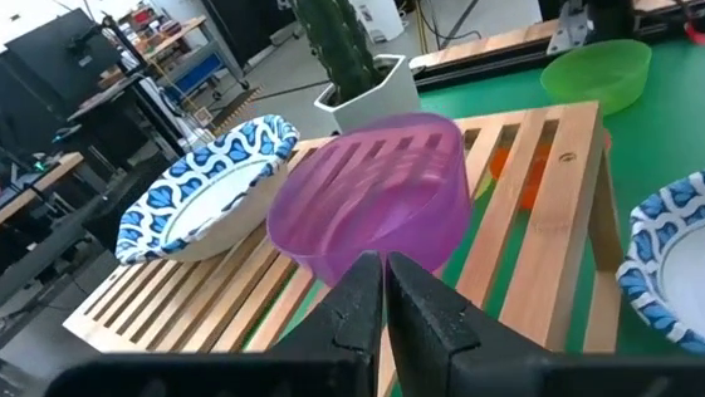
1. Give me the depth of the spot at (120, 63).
131.8 inches
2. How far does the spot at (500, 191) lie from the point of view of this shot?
9.3 inches
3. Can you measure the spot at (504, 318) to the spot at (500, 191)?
3.3 inches
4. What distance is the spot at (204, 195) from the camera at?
16.3 inches
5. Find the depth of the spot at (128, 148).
136.7 inches
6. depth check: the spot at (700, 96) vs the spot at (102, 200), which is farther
the spot at (102, 200)
